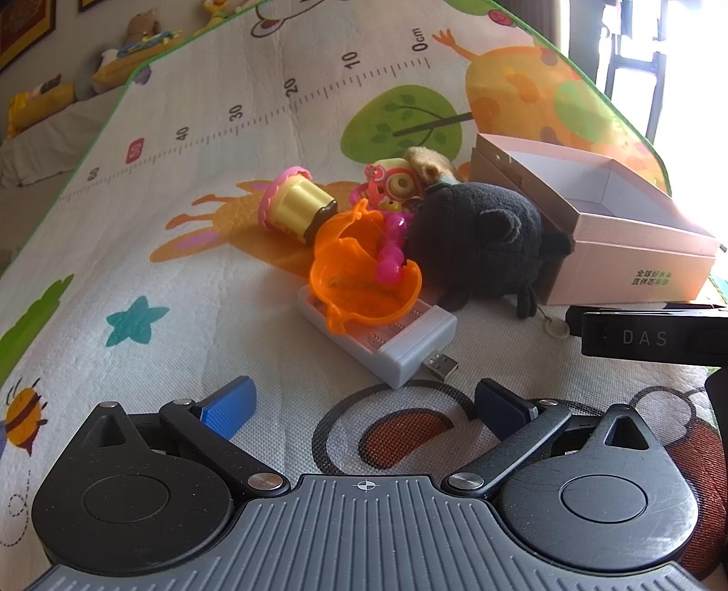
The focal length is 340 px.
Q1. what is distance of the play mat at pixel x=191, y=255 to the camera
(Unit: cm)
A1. 23.2 centimetres

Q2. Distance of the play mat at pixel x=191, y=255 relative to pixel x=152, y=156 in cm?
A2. 37.4 centimetres

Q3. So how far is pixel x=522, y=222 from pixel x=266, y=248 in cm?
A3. 17.5 centimetres

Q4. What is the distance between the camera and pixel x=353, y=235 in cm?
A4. 20.7 centimetres

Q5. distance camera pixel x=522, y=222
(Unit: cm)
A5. 16.9 centimetres

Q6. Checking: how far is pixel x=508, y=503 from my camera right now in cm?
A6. 5.2 centimetres

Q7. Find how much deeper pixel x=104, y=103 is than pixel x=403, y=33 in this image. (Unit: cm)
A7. 45.3 centimetres

